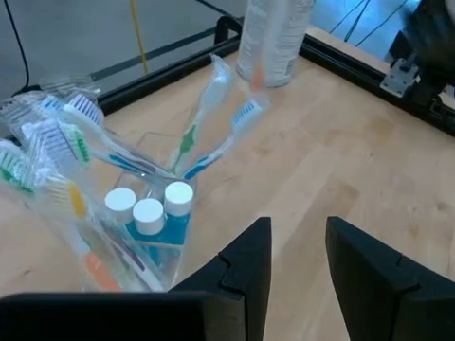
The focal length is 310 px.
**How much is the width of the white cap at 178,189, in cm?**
2.0 cm

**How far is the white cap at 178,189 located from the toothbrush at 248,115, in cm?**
8.5 cm

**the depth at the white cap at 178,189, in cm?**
25.1 cm

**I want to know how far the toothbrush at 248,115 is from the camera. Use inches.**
9.0 in

